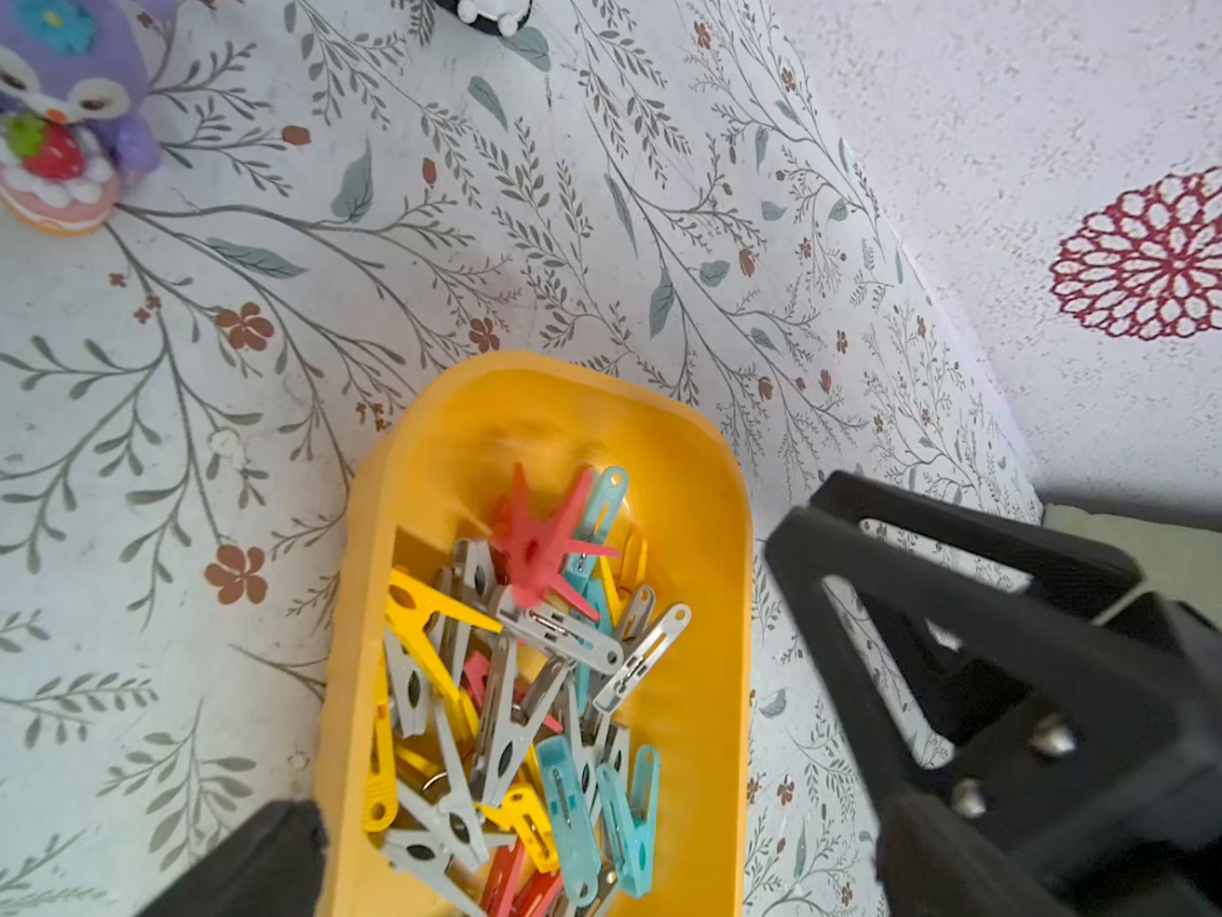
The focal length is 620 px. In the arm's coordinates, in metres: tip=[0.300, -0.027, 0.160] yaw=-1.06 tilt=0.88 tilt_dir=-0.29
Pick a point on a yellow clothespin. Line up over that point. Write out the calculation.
Yellow clothespin: pixel (414, 602)
Spot straight below the gripper: (311, 673)
Offset right in the picture ≈ 0.024 m
Offset up in the picture ≈ 0.023 m
Picture right, in the arm's axes = (cos(yaw), sin(yaw)) = (cos(-1.06), sin(-1.06)) = (0.489, -0.872)
Picture up, in the arm's axes = (-sin(yaw), cos(yaw)) = (0.872, 0.489)
Move = offset right × picture right + offset up × picture up = 0.024 × (0.489, -0.872) + 0.023 × (0.872, 0.489) = (0.032, -0.010) m
Goal = tip + move = (0.300, -0.027) + (0.032, -0.010) = (0.332, -0.037) m
Distance to move = √(0.032² + (-0.010)²) = 0.034 m
Lined up before moving (within 0.02 m)? 0.034 ≥ 0.02, so no
